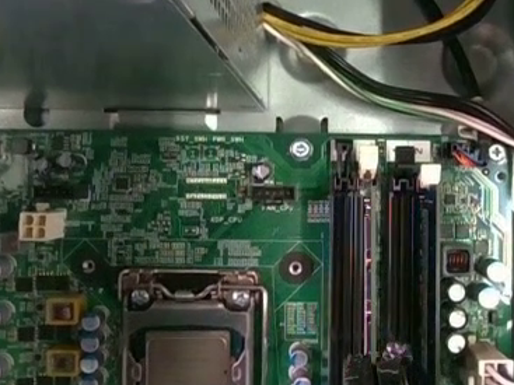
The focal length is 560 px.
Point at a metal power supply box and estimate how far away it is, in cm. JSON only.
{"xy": [62, 13], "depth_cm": 8.5}
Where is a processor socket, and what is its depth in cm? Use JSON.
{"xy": [188, 371], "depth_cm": 19.6}
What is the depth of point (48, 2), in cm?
8.0
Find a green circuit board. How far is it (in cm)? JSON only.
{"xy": [244, 237], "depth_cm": 20.3}
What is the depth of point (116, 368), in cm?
19.7
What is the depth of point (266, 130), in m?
0.213
